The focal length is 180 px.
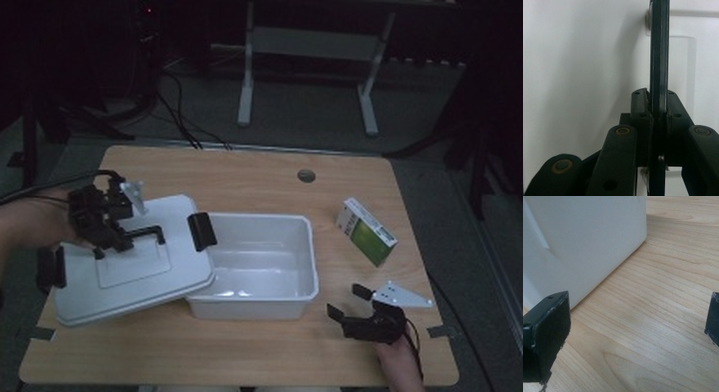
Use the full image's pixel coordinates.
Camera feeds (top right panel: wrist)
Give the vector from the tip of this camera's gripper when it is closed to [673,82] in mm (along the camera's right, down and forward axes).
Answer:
(33, -22, 62)

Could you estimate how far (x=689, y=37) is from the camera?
16.6 centimetres

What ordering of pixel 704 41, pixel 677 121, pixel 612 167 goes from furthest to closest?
pixel 704 41, pixel 677 121, pixel 612 167

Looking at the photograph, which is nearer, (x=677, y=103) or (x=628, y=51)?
(x=677, y=103)

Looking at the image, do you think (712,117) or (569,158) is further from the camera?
(712,117)

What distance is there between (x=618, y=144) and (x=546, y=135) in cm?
14.0

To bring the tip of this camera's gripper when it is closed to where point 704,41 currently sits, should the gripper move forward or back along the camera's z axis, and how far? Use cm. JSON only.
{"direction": "forward", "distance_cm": 5.5}

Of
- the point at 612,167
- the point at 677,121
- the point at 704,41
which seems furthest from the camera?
the point at 704,41

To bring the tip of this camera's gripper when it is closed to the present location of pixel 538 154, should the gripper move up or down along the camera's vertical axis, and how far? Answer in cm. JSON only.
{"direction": "down", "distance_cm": 5.2}

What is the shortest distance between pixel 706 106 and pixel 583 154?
0.14 metres

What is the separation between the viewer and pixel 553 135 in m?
0.18

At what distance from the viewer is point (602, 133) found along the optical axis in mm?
181

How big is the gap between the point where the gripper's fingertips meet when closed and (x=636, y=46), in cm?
7.8

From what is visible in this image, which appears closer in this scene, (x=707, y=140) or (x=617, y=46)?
(x=707, y=140)

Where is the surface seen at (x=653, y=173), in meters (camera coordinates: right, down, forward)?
(0.016, 0.036, 0.084)

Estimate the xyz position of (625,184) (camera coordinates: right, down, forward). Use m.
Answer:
(0.001, 0.024, 0.049)

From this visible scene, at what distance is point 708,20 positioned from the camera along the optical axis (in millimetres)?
163

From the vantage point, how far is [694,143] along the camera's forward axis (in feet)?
0.21

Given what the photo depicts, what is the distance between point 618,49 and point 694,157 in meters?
0.13

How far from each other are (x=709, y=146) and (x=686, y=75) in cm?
12.2

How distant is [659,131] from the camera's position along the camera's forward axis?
8.4cm

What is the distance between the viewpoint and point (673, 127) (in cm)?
7.7

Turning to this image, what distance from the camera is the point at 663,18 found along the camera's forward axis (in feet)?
0.26

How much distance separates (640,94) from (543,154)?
13.6cm

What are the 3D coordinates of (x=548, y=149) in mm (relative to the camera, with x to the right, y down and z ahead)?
(-73, 53, 186)

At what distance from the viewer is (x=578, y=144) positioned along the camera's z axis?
184 mm

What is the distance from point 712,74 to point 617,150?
148 millimetres
